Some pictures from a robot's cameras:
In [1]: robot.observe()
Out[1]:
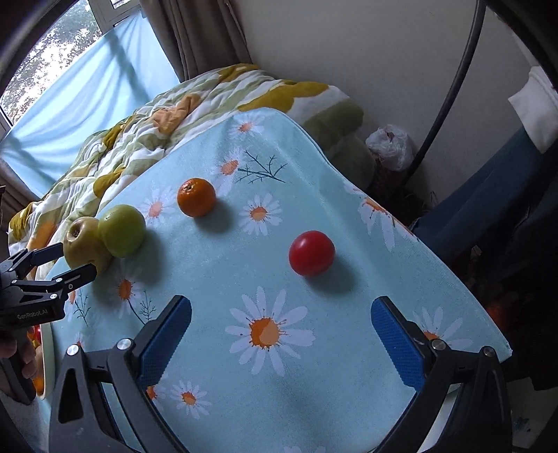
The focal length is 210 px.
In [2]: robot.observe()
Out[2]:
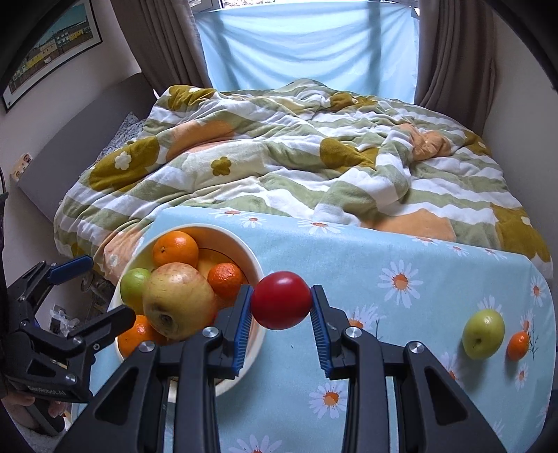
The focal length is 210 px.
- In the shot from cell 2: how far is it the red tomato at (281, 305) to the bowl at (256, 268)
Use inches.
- That's roughly 4.1in.
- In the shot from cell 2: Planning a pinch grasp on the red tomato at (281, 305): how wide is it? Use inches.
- Looks like 1.2in.
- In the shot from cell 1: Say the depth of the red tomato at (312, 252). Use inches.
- Roughly 5.6in.
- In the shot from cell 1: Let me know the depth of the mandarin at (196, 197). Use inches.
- Roughly 7.0in from the viewpoint.
